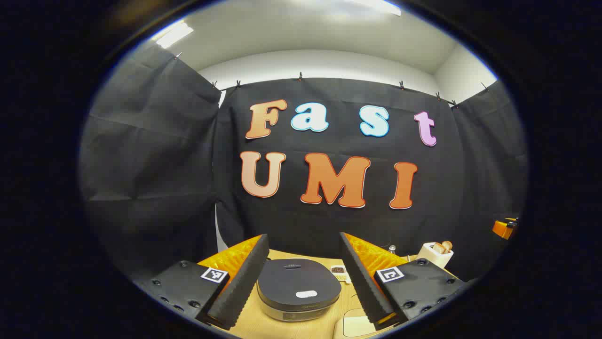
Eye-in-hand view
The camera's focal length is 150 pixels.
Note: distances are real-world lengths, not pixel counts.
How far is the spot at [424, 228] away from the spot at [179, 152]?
Close to 61.0 inches.
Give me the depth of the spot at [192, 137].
Maybe 30.8 inches.
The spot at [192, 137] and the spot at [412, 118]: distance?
55.3 inches or so.
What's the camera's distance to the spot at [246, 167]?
Somewhere near 36.1 inches.
